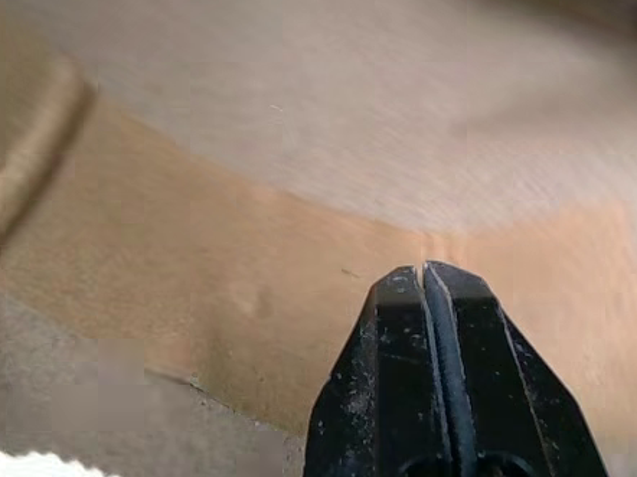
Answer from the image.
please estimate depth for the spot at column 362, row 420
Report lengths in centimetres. Around 6.4 cm
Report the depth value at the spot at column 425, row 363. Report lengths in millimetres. Around 69 mm
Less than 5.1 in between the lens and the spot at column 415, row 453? Yes
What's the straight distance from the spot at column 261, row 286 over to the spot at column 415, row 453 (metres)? Around 0.068 m
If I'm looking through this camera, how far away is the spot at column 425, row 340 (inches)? Around 2.9 in
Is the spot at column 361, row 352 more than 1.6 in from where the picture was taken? Yes
